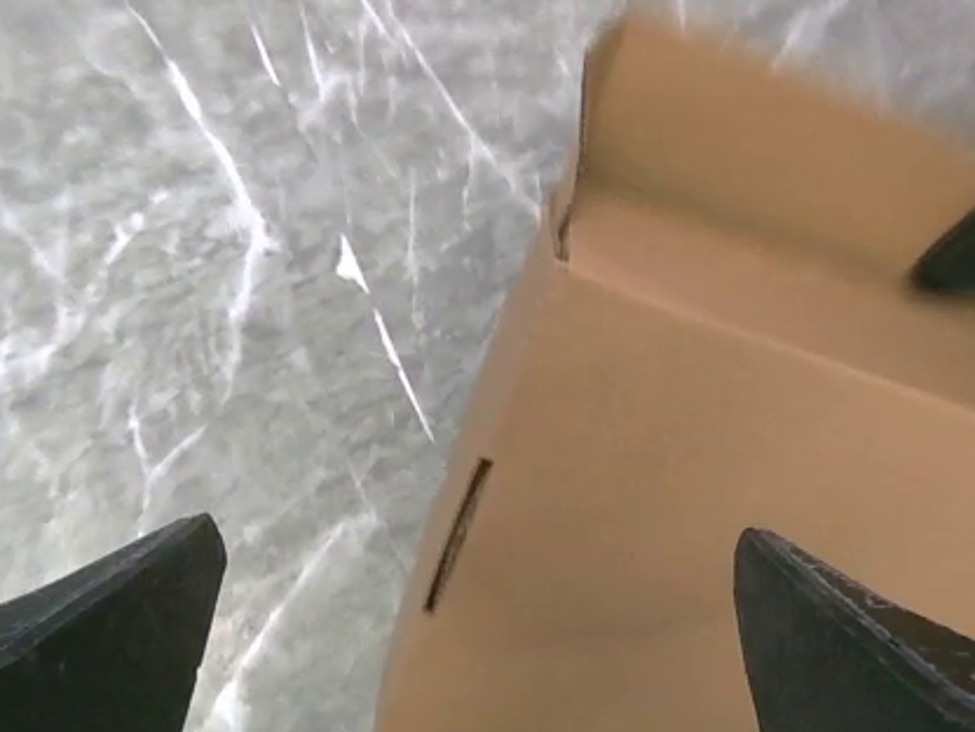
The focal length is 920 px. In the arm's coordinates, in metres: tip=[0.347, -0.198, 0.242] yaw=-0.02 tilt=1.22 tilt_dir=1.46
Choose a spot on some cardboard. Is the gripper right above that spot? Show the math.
Cardboard: at (718, 360)
Spot straight below the gripper: (361, 664)
Gap right in the image: about 0.072 m
Gap up in the image: about 0.062 m
Image right, in the arm's axes = (cos(yaw), sin(yaw)) = (cos(-0.02), sin(-0.02)) = (1.000, -0.020)
Image up, in the arm's axes = (-sin(yaw), cos(yaw)) = (0.020, 1.000)
Move = gap right * image right + gap up * image up = 0.072 * (1.000, -0.020) + 0.062 * (0.020, 1.000) = (0.073, 0.061) m
New position = tip + move = (0.347, -0.198) + (0.073, 0.061) = (0.420, -0.137) m
Distance to move = sqrt(0.073^2 + 0.061^2) = 0.095 m
Lined up (within 0.02 m)? 0.095 >= 0.02, so no
